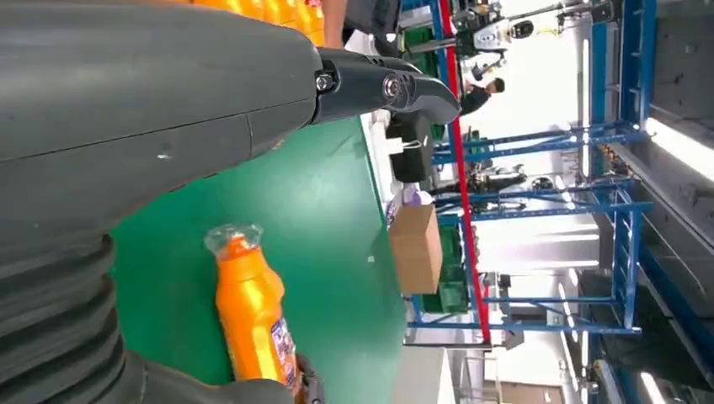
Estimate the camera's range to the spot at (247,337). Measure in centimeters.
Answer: Its depth is about 37.5 centimeters.
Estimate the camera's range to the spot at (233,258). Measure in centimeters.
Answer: Its depth is about 37.4 centimeters.
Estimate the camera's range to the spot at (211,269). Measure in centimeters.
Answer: Its depth is about 40.3 centimeters.
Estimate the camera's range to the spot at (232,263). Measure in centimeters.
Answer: Its depth is about 37.4 centimeters.
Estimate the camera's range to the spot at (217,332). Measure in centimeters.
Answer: Its depth is about 40.2 centimeters.
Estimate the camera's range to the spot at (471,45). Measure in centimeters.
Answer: Its depth is about 363.9 centimeters.
